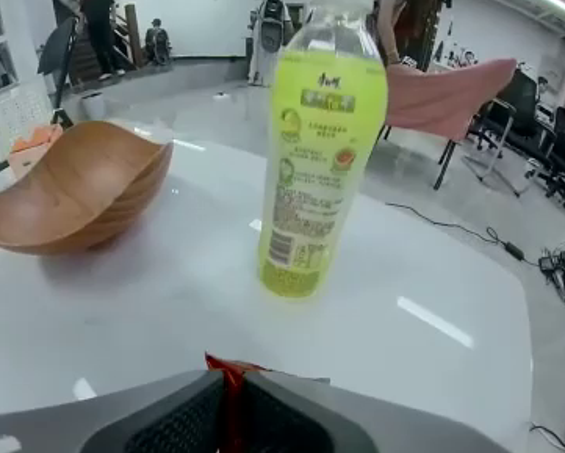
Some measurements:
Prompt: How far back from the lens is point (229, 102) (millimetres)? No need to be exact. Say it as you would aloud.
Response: Two thousand four hundred twenty-four millimetres

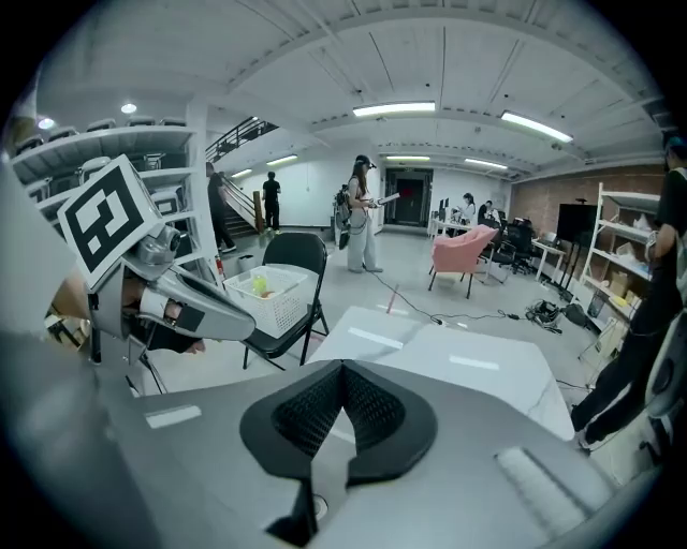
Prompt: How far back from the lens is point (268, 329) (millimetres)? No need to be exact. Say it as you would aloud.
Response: Six hundred thirty-four millimetres

